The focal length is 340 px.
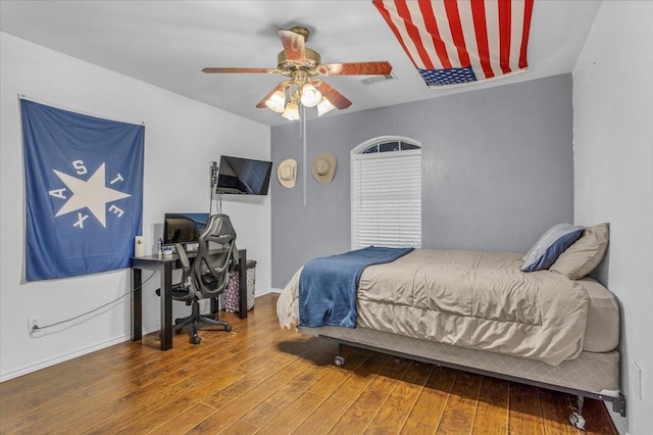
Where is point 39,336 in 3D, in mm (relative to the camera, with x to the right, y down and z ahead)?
(-2280, 943, 2678)

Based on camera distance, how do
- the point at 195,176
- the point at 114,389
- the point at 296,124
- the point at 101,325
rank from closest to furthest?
the point at 114,389 < the point at 101,325 < the point at 195,176 < the point at 296,124

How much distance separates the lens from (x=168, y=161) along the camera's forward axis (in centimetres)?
371

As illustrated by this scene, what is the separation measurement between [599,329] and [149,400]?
2737mm

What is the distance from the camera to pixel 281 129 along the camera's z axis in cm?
511

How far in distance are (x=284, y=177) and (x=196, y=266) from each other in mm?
2171

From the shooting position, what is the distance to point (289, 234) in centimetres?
502

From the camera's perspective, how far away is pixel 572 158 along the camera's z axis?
3.28m

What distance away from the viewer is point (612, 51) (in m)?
1.97

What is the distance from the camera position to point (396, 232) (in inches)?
171

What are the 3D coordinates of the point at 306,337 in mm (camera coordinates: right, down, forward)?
(-197, 1187, 3342)

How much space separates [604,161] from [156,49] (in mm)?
3408

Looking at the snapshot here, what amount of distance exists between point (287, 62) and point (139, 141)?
189 centimetres

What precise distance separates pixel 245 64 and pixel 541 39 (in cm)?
243

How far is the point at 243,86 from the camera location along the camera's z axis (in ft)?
11.7

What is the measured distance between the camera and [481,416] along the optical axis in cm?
203

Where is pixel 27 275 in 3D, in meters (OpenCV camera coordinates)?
(-2.31, 0.45, 2.61)

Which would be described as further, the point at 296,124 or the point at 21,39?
the point at 296,124

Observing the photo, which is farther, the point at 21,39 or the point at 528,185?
the point at 528,185

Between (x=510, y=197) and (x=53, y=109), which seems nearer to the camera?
(x=53, y=109)

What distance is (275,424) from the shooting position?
1969mm

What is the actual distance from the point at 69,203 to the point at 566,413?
3924 mm

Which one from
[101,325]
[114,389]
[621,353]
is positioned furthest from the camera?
[101,325]
